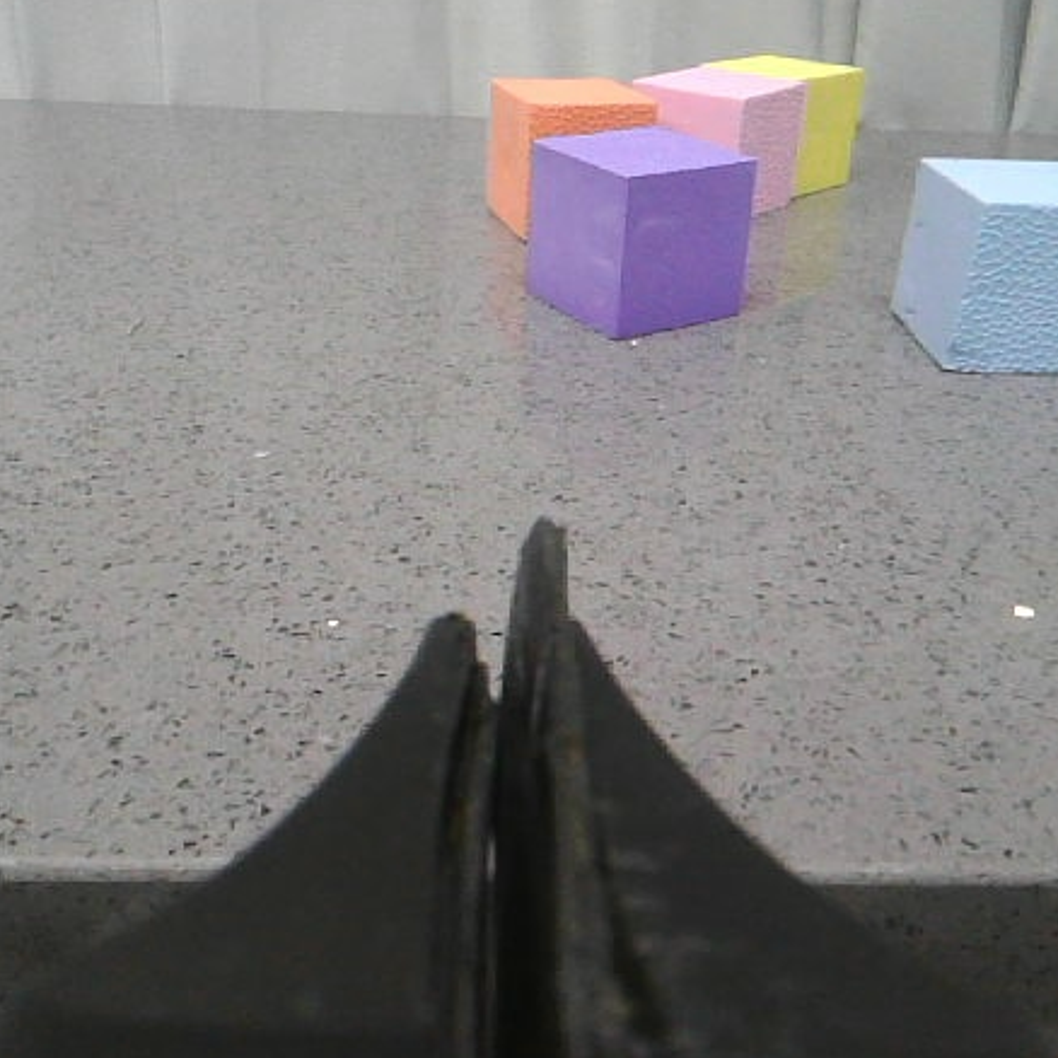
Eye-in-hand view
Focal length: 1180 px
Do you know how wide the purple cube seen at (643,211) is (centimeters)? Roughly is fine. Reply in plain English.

Just about 8 centimeters.

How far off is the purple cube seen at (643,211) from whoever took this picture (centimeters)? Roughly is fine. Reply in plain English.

Close to 41 centimeters.

